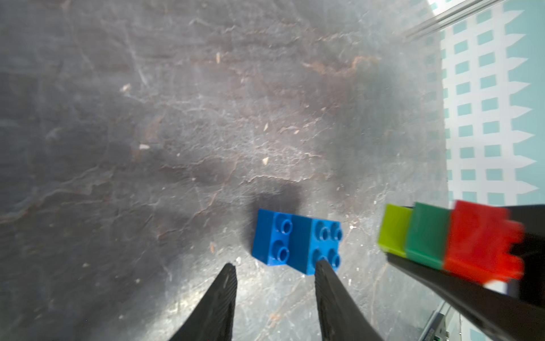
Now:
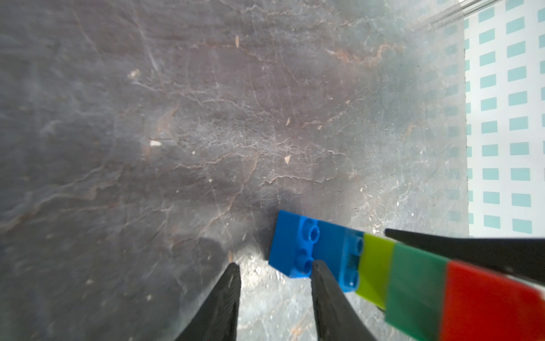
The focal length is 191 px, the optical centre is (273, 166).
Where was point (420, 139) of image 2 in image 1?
[397, 142]
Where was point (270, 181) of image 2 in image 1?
[249, 180]
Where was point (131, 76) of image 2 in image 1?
[123, 89]
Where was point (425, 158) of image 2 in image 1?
[402, 160]
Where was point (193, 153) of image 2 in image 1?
[178, 155]
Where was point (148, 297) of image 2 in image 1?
[137, 280]
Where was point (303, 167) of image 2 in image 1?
[281, 168]
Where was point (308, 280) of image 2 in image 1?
[287, 270]
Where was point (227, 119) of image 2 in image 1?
[209, 126]
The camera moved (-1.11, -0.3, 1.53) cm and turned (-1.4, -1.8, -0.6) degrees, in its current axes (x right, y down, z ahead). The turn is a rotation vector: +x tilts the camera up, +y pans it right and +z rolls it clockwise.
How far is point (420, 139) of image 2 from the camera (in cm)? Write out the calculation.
Match in image 1: (397, 142)
Lens distortion: small
With the camera's turn undone = (397, 142) rotated by (1.4, 1.8, 0.6) degrees = (406, 138)
Shift in x = 406 - 420 = -14 px
Pixels from centre = 406 - 273 = 133 px
Depth = (focal length * move right - pixels from centre * move ahead) / shift = (191 * (-1.11) - 133 * 1.53) / (-14) = (-212.01 - 203.49) / (-14) = -415.5 / (-14) = 29.7 cm
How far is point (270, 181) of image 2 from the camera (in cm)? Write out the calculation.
Match in image 1: (249, 180)
Lens distortion: small
With the camera's turn undone = (249, 180) rotated by (1.4, 1.8, 0.6) degrees = (255, 175)
Shift in x = 255 - 270 = -15 px
Pixels from centre = 255 - 273 = -18 px
Depth = (focal length * move right - pixels from centre * move ahead) / shift = (191 * (-1.11) - (-18) * 1.53) / (-15) = (-212.01 - (-27.54)) / (-15) = -184.47 / (-15) = 12.3 cm
